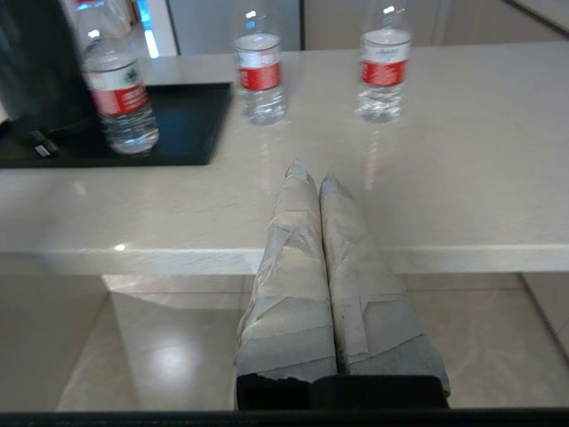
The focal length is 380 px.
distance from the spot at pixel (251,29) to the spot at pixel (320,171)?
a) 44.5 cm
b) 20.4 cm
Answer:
b)
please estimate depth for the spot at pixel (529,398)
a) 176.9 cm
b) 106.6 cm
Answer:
b)
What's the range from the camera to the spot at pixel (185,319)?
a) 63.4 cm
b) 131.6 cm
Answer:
b)
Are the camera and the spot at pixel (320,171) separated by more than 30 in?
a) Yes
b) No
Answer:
b)
